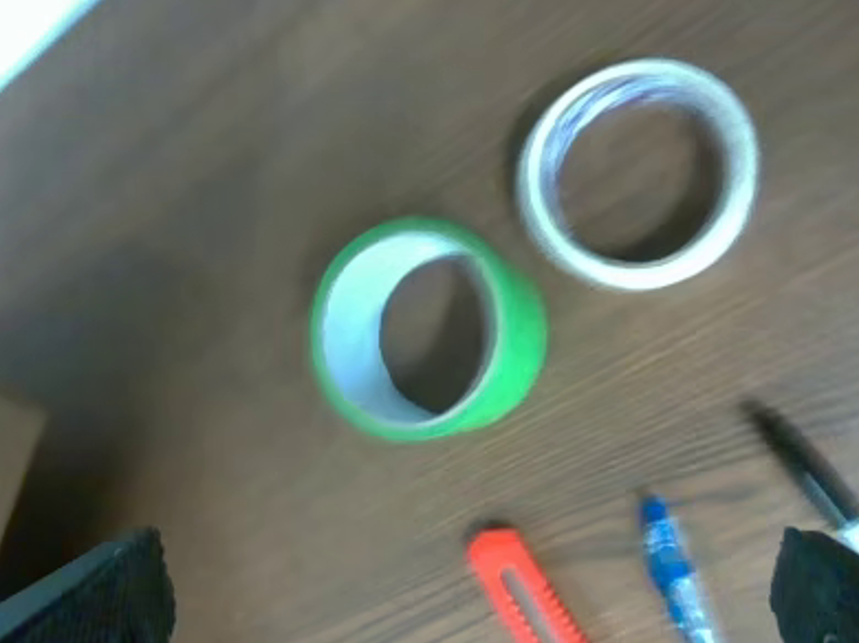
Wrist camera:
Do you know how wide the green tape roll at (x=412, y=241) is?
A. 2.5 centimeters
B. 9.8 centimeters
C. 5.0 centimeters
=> B.
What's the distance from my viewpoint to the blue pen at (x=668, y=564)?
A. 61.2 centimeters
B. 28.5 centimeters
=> B.
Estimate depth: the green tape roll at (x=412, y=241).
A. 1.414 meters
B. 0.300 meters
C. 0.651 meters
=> B.
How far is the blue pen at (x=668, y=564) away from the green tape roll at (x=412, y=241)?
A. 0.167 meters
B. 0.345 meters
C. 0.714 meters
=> A.
